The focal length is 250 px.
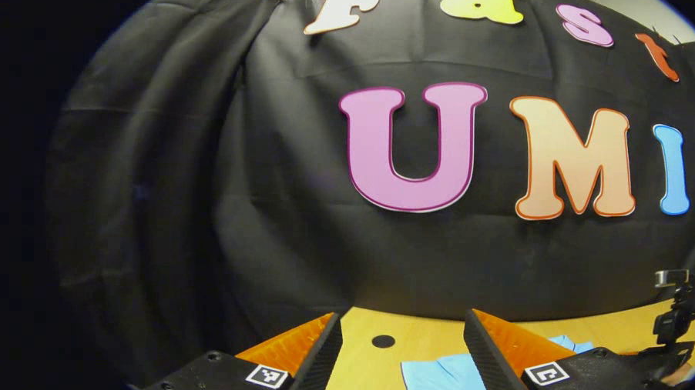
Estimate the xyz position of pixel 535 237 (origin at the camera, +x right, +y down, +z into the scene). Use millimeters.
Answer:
(383, 96, 390)

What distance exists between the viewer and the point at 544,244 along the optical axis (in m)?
0.381

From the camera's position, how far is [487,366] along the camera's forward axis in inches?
2.87

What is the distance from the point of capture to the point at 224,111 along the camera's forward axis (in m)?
0.664

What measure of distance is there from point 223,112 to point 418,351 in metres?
0.883

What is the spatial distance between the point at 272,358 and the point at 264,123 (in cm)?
65.3

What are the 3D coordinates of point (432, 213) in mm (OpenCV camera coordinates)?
(173, 42, 479)

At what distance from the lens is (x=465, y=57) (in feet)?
1.414

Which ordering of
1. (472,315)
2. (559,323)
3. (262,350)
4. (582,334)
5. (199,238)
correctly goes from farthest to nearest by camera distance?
(199,238), (559,323), (582,334), (472,315), (262,350)

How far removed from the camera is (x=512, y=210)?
410mm

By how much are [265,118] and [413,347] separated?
28.86 inches

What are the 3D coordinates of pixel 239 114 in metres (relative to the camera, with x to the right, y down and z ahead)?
(-0.343, -0.278, 0.668)

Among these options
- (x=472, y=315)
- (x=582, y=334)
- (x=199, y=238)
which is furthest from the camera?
(x=199, y=238)

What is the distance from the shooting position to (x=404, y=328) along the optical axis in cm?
49.3

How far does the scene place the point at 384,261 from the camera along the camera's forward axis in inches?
21.33

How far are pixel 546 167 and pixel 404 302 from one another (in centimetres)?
48.8

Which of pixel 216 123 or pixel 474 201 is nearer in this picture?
pixel 474 201

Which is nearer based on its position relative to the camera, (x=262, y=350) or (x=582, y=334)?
(x=262, y=350)

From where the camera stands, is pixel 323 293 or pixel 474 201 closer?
pixel 474 201

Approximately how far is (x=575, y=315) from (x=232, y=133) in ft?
3.688

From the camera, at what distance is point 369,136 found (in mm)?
513

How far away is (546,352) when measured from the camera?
0.058 metres

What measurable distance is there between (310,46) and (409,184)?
54.7 cm
